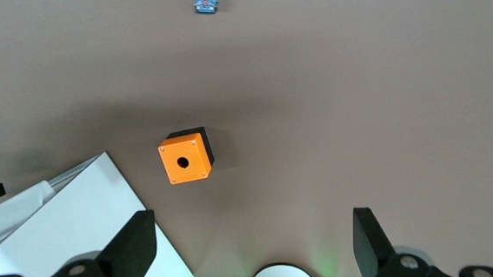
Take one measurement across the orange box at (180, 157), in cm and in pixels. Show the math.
Actual size ≈ 8.7 cm
Endpoints: (163, 162), (210, 150)
Apparent size = √((210 − 163)² + (162 − 150)²) = 49 px
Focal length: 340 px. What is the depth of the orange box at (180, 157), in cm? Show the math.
Depth = focal length × actual size ÷ apparent size = 340 × 8.7 ÷ 49 = 60.4 cm
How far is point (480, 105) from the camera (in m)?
0.617
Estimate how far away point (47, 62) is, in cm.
62.7
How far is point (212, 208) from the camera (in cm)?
70.6
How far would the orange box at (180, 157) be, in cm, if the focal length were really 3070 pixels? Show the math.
Depth = focal length × actual size ÷ apparent size = 3070 × 8.7 ÷ 49 = 545.1 cm
